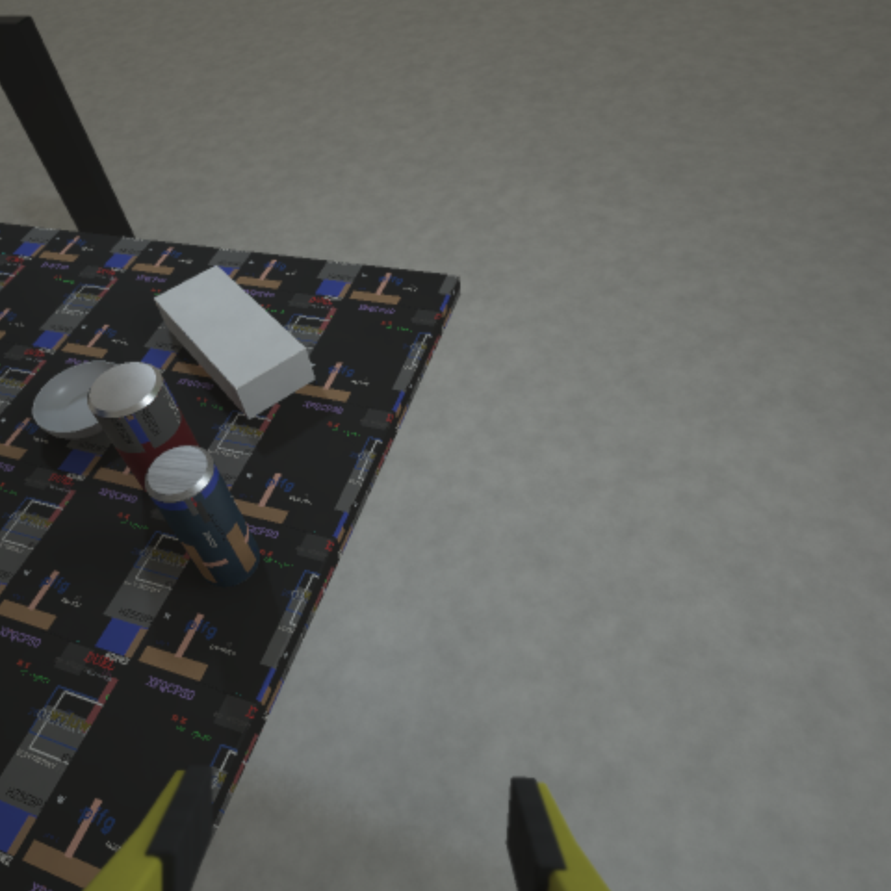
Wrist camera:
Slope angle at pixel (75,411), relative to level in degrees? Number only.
1
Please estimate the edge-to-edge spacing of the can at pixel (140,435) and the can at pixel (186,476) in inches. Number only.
3
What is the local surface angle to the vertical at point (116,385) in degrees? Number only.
90
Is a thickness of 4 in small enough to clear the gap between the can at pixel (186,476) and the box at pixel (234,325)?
yes
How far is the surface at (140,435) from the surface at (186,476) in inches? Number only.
5
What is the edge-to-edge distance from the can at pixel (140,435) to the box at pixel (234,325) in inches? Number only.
2
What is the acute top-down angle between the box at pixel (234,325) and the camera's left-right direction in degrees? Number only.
51
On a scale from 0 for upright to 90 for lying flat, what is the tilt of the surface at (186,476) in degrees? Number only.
89
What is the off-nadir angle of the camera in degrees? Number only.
40
